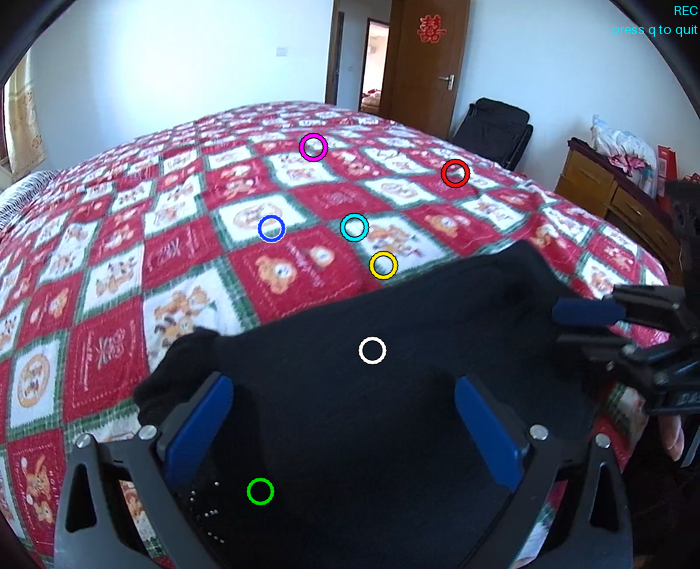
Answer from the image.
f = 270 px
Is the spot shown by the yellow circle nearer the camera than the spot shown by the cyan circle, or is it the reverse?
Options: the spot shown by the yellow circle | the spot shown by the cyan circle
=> the spot shown by the yellow circle
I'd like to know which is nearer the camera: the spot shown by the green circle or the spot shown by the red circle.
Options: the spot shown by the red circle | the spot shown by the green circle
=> the spot shown by the green circle
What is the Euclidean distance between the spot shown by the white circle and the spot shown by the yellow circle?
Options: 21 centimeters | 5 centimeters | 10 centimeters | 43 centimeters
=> 10 centimeters
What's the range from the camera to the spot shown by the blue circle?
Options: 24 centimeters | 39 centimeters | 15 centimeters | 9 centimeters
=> 24 centimeters
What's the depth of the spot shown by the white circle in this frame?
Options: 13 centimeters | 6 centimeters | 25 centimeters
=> 13 centimeters
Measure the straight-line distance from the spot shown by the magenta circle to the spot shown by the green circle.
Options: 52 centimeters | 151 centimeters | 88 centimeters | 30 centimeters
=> 52 centimeters
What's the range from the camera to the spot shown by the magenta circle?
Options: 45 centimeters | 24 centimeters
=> 45 centimeters
